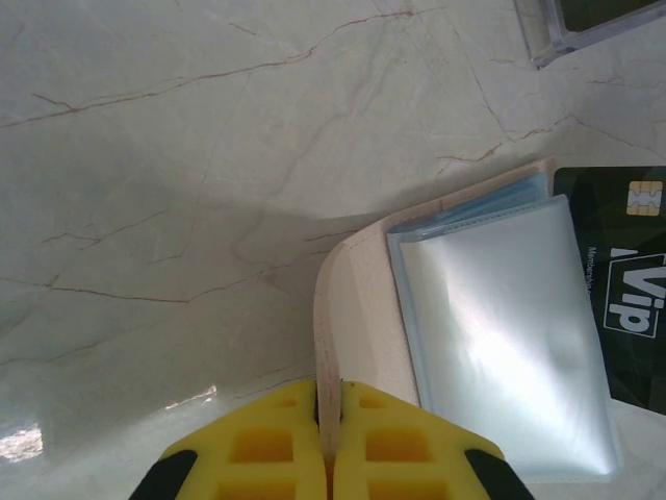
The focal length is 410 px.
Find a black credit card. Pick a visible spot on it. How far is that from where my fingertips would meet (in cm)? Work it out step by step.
Where the fingertips would meet: at (330, 406), depth ≈ 9.3 cm
Black credit card: at (618, 210), depth ≈ 13.4 cm
Ahead = object depth − fingertip depth = 13.4 − 9.3 = 4.1 cm
Right of the fingertips ≈ 9.6 cm
Down from the fingertips ≈ -4.9 cm
Total distance = √(ahead² + right² + down²) = √(4.1² + 9.6² + (-4.9)²) = 11.5 cm
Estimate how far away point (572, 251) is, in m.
0.132
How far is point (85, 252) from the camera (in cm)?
9.4
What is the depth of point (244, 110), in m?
0.105
